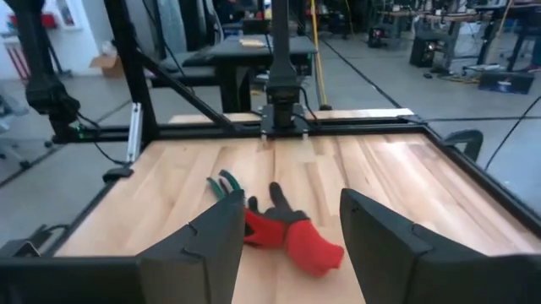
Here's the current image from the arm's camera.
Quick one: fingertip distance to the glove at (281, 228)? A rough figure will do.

about 0.27 m

